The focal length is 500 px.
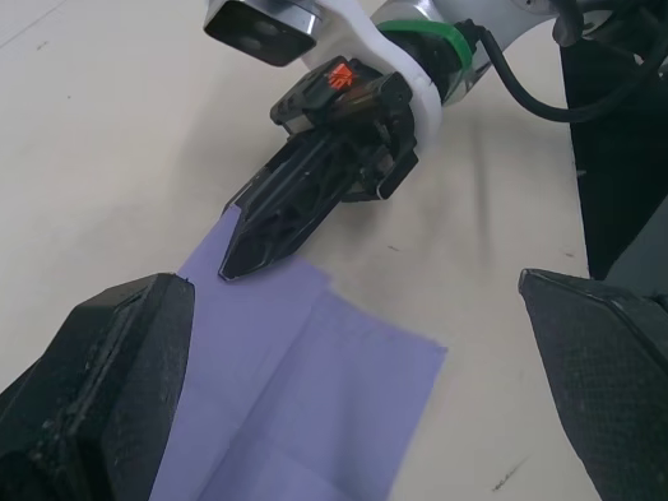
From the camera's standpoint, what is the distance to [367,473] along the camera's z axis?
0.617ft

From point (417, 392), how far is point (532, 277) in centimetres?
11.9

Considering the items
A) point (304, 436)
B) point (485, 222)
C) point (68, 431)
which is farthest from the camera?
point (485, 222)

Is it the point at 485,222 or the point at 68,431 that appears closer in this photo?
the point at 68,431

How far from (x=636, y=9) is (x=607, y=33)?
18 mm

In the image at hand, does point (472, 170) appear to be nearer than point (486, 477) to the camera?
No

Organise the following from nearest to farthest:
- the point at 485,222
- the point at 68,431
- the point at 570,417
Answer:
the point at 68,431, the point at 570,417, the point at 485,222

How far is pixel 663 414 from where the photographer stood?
0.06m

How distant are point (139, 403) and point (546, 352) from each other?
0.236 feet

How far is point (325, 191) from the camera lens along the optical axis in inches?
8.38

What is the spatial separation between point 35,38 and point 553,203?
354mm

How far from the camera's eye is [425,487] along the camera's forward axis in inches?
7.44

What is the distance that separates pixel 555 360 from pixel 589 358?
0.042 ft

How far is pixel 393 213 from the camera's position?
26.9 centimetres

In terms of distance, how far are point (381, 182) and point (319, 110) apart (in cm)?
4.1

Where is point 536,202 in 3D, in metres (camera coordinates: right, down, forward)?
(0.114, -0.028, 0.289)

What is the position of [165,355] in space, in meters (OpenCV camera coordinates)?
(-0.027, 0.017, 0.079)

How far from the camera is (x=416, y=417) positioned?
0.667 feet

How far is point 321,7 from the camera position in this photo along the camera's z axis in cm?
18.7

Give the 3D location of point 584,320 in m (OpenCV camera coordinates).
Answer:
(0.039, 0.011, 0.081)

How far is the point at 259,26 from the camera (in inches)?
6.93

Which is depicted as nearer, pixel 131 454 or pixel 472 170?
pixel 131 454

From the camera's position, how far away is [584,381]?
8.0cm
